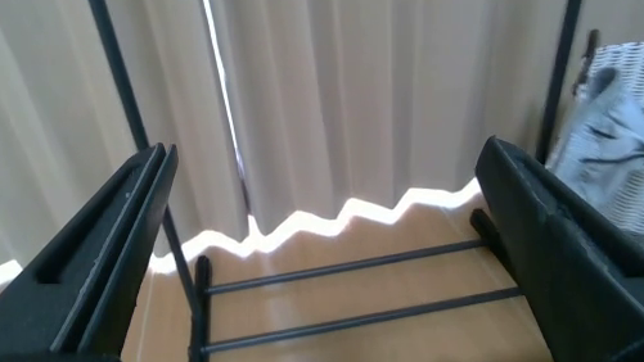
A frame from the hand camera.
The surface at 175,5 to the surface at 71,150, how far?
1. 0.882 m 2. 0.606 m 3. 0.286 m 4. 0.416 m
4. 0.416 m
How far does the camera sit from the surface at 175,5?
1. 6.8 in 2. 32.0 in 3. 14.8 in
2. 32.0 in
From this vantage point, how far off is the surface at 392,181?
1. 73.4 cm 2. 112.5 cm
2. 112.5 cm
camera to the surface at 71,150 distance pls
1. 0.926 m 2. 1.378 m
1. 0.926 m
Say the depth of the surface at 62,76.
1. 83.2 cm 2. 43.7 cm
1. 83.2 cm
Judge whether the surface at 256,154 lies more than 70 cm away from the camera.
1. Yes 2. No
1. Yes
